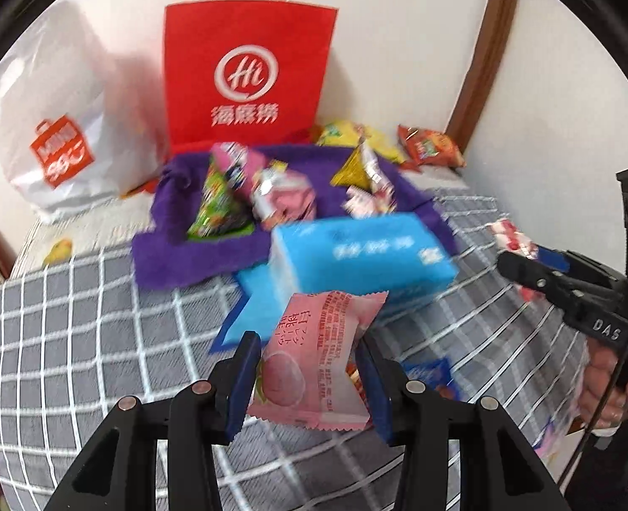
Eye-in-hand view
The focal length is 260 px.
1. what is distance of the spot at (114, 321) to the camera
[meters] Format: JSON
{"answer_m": 0.177}
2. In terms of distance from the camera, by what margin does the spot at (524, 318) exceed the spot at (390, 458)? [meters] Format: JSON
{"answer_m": 0.116}
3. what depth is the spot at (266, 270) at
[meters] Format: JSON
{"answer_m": 0.247}
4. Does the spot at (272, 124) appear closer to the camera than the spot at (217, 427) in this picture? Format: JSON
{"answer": false}
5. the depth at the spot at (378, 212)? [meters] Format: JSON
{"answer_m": 0.322}
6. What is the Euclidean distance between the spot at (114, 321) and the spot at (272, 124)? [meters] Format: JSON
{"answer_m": 0.332}
